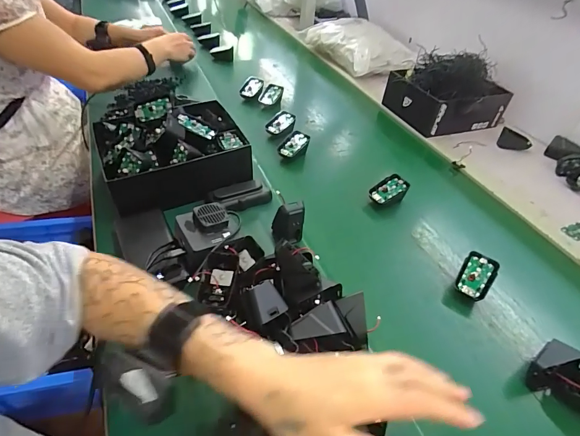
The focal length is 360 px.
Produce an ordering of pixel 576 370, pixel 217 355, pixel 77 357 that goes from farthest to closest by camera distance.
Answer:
pixel 77 357, pixel 576 370, pixel 217 355

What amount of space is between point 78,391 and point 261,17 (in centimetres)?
163.2

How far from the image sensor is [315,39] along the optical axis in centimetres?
122.6

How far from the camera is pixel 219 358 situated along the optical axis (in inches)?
11.08

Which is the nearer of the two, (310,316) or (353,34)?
(310,316)

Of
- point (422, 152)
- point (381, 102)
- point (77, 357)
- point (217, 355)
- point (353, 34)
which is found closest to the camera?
point (217, 355)

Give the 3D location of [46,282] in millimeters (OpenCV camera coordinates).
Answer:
(-194, 51, 285)

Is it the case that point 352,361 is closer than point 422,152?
Yes

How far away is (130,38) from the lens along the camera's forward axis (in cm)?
99.7

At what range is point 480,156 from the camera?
812 mm

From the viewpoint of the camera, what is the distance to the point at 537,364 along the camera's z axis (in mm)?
414

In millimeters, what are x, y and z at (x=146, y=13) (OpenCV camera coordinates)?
(-639, -913, 1601)

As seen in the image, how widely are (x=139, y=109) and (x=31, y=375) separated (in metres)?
0.475

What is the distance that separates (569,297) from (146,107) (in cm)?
78.2

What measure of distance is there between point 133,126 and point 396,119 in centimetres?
63.7

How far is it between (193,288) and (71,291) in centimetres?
16.4

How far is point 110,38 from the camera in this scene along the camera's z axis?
3.372 ft

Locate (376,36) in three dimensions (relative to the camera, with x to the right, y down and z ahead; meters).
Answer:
(0.272, -0.568, 1.122)

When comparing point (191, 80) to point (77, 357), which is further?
point (191, 80)

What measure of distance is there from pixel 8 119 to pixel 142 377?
799mm

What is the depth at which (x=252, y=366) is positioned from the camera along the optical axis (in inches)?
11.19

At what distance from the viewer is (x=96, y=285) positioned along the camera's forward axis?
0.314 meters

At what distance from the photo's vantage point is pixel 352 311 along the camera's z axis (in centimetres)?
43.5
